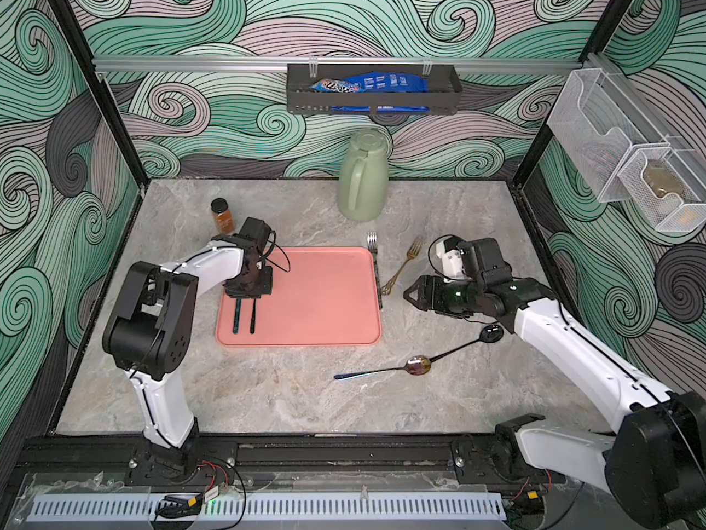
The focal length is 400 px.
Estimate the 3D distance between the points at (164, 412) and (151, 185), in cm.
80.6
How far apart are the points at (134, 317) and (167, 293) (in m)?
0.05
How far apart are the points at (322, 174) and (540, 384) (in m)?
0.79
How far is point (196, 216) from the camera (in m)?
1.15
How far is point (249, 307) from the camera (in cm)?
95.2
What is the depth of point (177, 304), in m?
0.51
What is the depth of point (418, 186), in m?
1.24
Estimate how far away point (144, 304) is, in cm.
55.2
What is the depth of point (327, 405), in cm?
81.9
